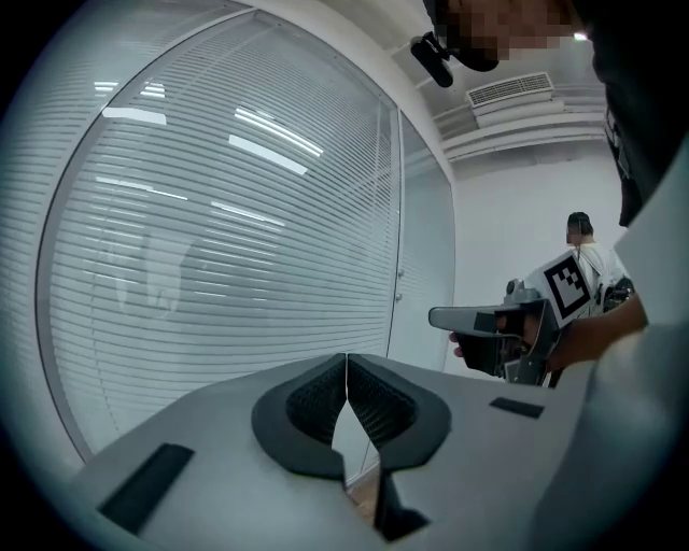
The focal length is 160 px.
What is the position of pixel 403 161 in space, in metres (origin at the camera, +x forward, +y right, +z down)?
(0.824, 0.342, -0.676)

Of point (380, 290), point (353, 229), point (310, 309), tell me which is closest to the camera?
point (310, 309)

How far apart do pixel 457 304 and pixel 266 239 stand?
75.73 inches

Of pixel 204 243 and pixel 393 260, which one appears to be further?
pixel 393 260

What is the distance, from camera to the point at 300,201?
0.434 m

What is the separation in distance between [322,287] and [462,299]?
1.758 metres

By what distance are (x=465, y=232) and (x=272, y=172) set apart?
7.015ft

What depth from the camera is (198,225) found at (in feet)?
0.898

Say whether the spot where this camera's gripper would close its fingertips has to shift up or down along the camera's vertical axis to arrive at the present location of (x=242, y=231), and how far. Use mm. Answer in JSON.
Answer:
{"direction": "up", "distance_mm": 155}

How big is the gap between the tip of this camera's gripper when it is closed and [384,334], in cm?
64.1

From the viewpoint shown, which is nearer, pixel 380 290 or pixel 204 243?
pixel 204 243

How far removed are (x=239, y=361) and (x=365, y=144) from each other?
3.025 ft

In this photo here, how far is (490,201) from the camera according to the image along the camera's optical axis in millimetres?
1595

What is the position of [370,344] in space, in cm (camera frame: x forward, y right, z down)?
(63.5, 10.4, 28.8)

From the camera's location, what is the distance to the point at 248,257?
349 millimetres

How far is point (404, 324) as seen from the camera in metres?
0.789

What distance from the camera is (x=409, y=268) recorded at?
0.823 meters

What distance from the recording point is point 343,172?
53.7 centimetres

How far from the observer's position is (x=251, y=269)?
0.354 metres

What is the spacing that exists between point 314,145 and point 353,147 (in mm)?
199

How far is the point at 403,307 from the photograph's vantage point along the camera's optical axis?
0.777 metres

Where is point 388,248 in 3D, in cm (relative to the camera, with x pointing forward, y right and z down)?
(70.3, 18.9, -12.1)

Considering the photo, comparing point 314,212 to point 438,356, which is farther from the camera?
point 438,356

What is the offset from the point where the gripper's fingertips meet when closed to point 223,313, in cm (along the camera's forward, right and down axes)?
(20.2, -28.4, 3.4)

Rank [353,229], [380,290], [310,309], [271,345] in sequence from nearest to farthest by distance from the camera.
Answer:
[271,345], [310,309], [353,229], [380,290]

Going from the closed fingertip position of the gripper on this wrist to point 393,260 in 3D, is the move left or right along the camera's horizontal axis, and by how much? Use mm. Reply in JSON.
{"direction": "right", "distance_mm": 212}

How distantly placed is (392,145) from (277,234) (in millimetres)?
863
